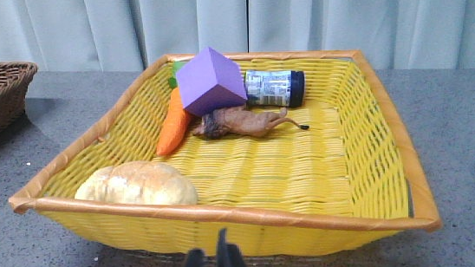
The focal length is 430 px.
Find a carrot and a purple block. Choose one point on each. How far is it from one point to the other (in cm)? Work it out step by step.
Carrot: at (177, 121), depth ≈ 50.6 cm
Purple block: at (210, 80), depth ≈ 49.3 cm
Gap across the image ≈ 6.1 cm
Depth gap = 50.6 - 49.3 = 1.3 cm
Straight-line distance = √(gap across the image² + depth gap²) = √(6.1² + 1.3²) = 6.2 cm
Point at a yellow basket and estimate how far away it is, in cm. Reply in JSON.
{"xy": [336, 185], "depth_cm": 41.2}
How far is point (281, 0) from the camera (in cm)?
69.2
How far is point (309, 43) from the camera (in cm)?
71.8
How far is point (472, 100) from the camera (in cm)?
57.9
